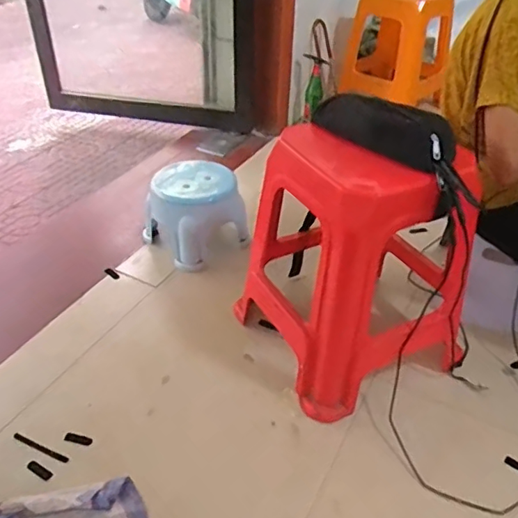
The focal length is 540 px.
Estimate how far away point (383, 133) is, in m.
0.944
